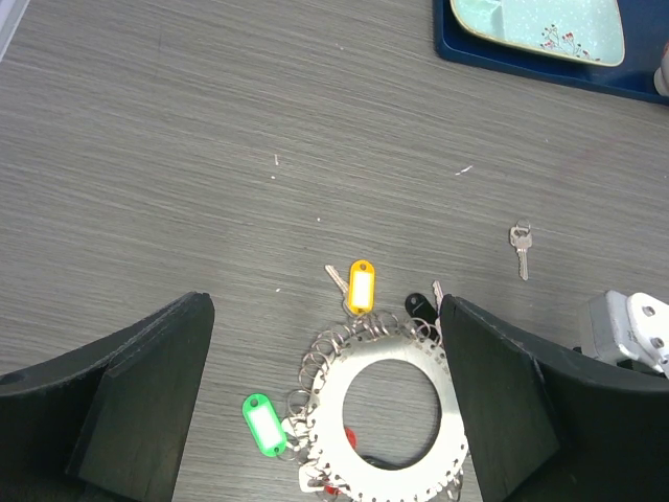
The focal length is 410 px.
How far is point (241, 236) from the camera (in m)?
0.347
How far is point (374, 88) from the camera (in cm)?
40.9
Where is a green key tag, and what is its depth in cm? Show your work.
Location: (264, 424)
Edges: (251, 395), (279, 455)
Span in the image = √((279 − 251)² + (455 − 395)²) = 66 px
True span ≈ 5.0 cm
Distance = focal length × true span / span in the image = 410 × 5.0 / 66 = 31.1 cm
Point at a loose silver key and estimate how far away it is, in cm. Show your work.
Location: (521, 248)
Edges: (521, 222), (521, 277)
Span in the image = 277 − 222 = 55 px
True span ≈ 5.6 cm
Distance = focal length × true span / span in the image = 410 × 5.6 / 55 = 41.7 cm
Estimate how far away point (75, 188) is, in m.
0.328
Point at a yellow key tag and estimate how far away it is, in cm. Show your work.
Location: (361, 286)
Edges: (359, 315), (362, 260)
Span in the image = √((362 − 359)² + (315 − 260)²) = 55 px
True span ≈ 4.8 cm
Distance = focal length × true span / span in the image = 410 × 4.8 / 55 = 35.8 cm
